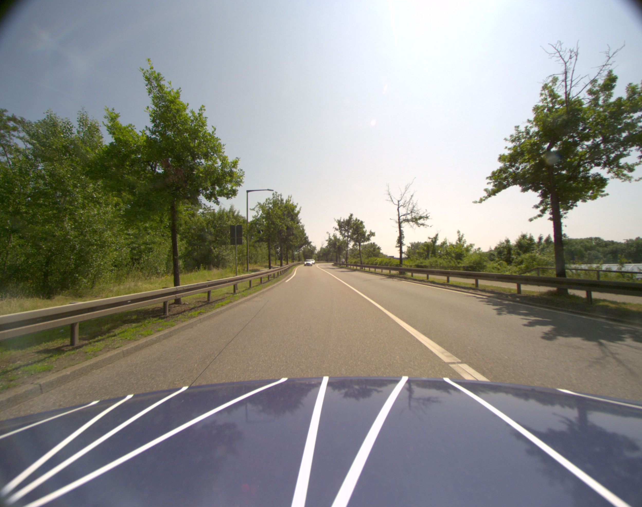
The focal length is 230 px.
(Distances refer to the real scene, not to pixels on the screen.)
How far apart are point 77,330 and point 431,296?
10.3 meters

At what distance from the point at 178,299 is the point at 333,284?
974 centimetres

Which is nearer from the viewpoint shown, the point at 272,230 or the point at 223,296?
the point at 223,296

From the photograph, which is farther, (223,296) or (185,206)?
(223,296)

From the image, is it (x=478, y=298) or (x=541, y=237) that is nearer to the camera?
(x=478, y=298)

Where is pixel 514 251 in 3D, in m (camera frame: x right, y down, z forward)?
(13.60, -0.10, 16.15)

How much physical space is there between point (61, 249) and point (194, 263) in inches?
597

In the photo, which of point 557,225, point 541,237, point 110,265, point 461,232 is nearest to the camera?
point 557,225

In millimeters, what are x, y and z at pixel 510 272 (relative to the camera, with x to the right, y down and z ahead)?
(11767, 1181, 14255)

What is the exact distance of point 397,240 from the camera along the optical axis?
19.9m

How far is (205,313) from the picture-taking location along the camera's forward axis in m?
6.84

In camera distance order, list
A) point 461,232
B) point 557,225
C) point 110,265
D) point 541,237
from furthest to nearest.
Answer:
point 461,232 → point 541,237 → point 110,265 → point 557,225

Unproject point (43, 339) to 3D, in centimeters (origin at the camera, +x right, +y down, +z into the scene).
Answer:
(-388, 121, 333)

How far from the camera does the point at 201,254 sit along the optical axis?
2309cm

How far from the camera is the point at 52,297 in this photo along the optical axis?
9058mm

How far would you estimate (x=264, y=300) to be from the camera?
9.67 metres

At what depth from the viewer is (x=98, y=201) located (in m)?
10.2

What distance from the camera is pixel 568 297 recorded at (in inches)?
286

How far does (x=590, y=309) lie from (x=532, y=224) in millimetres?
4501

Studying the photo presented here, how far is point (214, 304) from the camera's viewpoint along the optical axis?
26.6 feet

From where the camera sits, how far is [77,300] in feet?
30.4

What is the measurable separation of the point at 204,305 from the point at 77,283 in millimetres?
5845

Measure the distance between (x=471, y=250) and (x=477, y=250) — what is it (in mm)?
527
